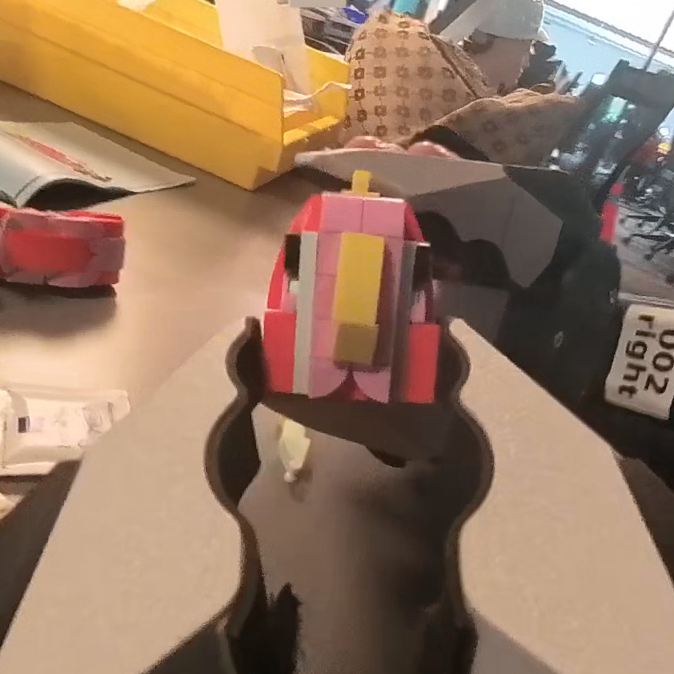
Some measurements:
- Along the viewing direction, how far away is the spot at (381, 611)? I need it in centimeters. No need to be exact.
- That's 21 centimeters.
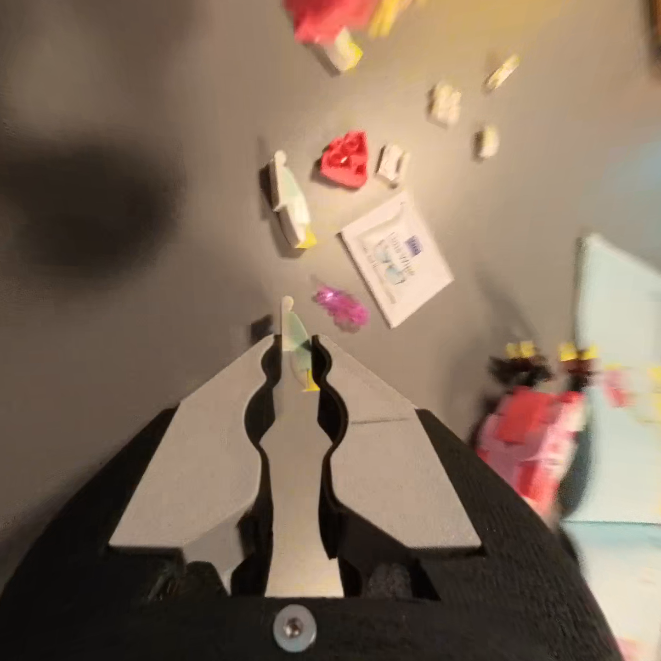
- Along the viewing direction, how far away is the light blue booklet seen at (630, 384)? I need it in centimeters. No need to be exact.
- That's 28 centimeters.
